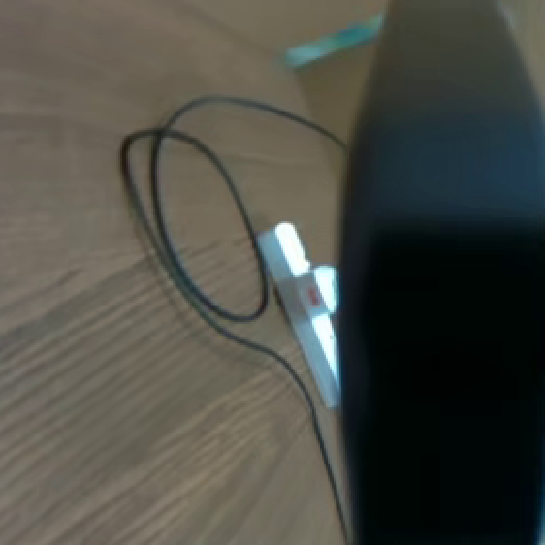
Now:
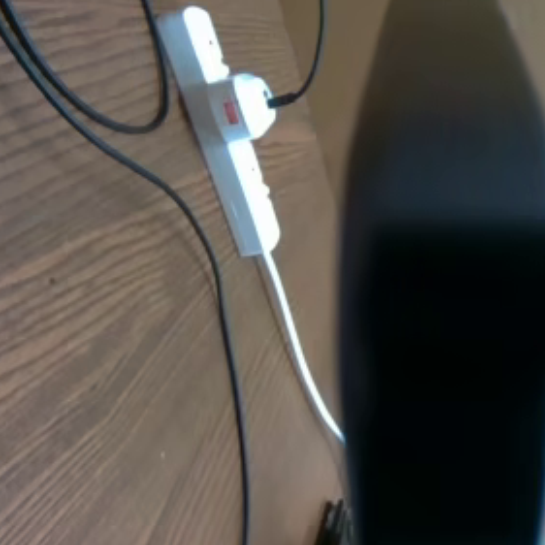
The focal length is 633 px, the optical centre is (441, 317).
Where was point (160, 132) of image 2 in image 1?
[263, 317]
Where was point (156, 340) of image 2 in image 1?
[268, 476]
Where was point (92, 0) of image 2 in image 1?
[218, 233]
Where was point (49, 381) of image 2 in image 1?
[201, 506]
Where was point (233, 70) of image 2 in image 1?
[313, 265]
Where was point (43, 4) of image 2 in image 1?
[189, 243]
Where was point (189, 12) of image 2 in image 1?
[279, 227]
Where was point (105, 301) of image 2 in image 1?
[234, 447]
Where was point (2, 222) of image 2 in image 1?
[172, 393]
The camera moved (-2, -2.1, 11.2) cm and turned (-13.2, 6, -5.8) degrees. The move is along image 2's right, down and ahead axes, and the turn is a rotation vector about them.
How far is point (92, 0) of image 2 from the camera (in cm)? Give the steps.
Match in image 1: (218, 233)
Lens distortion: too large to triangulate
Depth ≈ 40.4 cm
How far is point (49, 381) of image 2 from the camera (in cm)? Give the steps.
Match in image 1: (201, 506)
Lens distortion: small
Without the rotation = (201, 506) rotated by (13.2, -6, 5.8) degrees = (121, 332)
Shift in x = 121 − 49 = 72 px
Pixels from centre = 121 − 441 = -320 px
Depth = (focal length × move right − pixels from centre × move ahead) ÷ shift = (633 × (-2) − (-320) × 11.2) ÷ 72 = (-1266 − (-3584)) ÷ 72 = 2318 ÷ 72 = 32.2 cm
